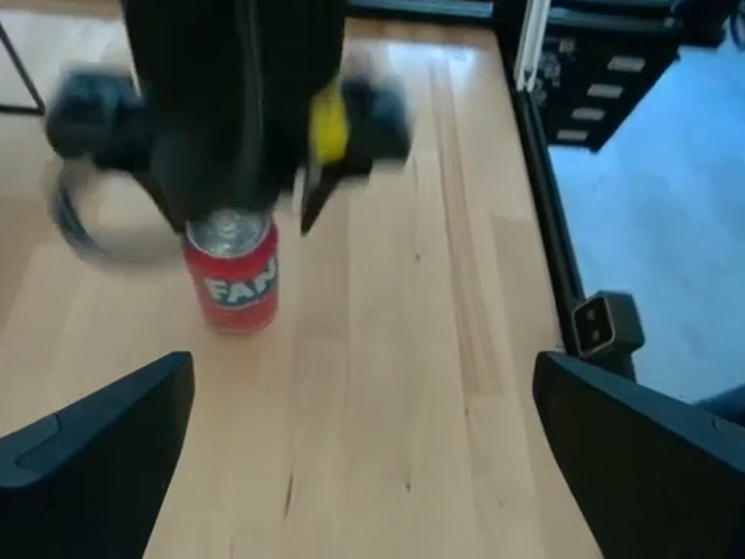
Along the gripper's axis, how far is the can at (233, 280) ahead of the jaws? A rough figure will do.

0.22 metres

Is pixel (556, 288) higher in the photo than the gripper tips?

yes

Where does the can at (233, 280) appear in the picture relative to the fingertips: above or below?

above

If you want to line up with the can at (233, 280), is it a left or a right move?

left

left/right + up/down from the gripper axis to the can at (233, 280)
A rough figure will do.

left by 0.06 metres, down by 0.06 metres

